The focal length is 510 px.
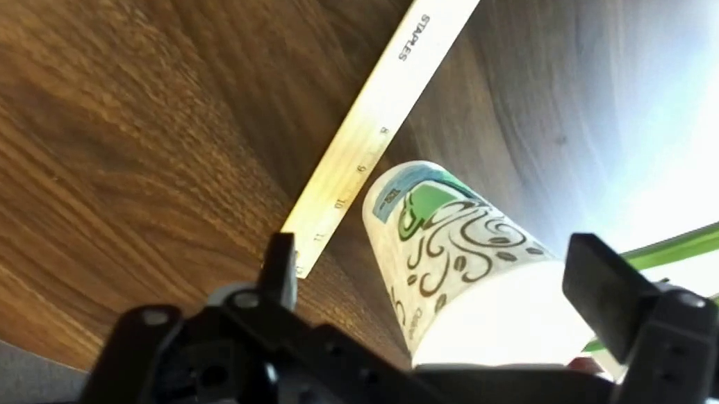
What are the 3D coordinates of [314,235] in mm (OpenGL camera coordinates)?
(-27, -20, -302)

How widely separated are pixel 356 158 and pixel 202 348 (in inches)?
7.28

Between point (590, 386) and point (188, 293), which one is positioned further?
point (188, 293)

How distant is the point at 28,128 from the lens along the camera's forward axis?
22.2 cm

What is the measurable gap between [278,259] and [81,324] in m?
0.213

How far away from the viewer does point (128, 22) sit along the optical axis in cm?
21.3

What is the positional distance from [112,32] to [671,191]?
15.23 inches

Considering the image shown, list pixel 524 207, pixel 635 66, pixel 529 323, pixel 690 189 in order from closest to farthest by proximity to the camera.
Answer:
pixel 529 323 → pixel 635 66 → pixel 524 207 → pixel 690 189

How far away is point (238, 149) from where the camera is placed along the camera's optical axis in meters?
0.261

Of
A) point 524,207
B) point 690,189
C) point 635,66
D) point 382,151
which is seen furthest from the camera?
point 690,189

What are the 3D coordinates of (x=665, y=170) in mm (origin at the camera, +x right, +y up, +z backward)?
(219, 23, -377)

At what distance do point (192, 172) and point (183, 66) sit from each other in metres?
0.056

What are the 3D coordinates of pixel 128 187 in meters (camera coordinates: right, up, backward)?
(-0.117, 0.007, -0.253)

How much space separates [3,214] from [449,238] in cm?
21.3

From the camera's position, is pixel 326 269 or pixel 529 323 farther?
pixel 326 269

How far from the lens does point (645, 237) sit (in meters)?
0.415

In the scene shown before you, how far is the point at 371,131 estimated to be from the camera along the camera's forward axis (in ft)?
0.906

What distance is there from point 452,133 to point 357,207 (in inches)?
2.77

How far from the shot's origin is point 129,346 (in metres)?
0.096

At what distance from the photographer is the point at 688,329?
0.106 m

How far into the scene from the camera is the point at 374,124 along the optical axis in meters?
0.275

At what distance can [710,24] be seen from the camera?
0.317 m

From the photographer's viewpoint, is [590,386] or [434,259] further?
[434,259]
